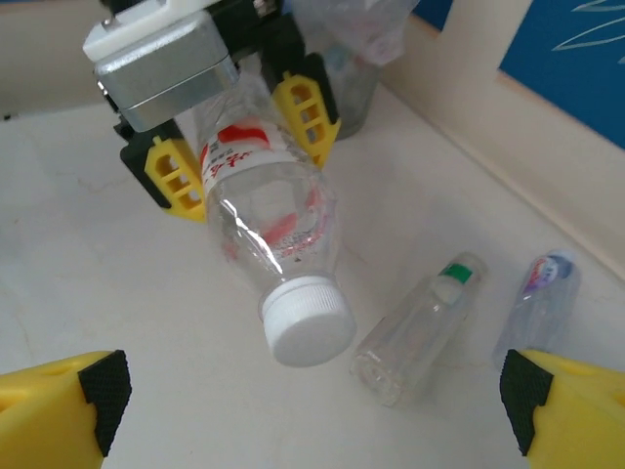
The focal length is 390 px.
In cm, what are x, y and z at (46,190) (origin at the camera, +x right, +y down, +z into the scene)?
(-34.8, -5.8, 50.0)

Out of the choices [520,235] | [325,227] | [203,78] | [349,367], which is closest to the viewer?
[203,78]

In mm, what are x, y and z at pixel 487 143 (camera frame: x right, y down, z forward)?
(294, -151, 633)

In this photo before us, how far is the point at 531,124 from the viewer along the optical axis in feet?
1.83

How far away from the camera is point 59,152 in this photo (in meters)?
0.55

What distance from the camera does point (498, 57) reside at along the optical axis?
56.8 centimetres

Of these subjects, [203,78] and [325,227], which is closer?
[203,78]

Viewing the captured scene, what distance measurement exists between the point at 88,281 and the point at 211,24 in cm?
39.1

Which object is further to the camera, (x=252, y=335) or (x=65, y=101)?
(x=65, y=101)

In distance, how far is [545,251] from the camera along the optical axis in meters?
0.52

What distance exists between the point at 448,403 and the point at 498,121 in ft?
1.45

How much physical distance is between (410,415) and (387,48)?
449 millimetres

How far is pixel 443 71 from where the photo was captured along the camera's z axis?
660mm

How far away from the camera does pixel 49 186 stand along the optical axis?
506 millimetres

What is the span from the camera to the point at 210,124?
0.20m

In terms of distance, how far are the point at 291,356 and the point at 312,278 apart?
0.03 m

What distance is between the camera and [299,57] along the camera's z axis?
18.7 cm

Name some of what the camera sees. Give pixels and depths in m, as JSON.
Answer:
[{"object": "red-labelled bottle", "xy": [278, 230], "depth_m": 0.146}]
